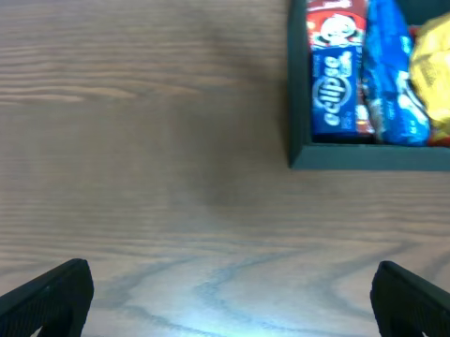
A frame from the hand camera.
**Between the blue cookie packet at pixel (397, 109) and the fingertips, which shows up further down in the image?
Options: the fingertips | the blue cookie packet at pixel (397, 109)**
the fingertips

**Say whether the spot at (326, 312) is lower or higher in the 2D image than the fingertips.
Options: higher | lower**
lower

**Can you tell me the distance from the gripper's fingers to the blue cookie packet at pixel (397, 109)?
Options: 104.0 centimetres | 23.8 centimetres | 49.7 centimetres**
23.8 centimetres

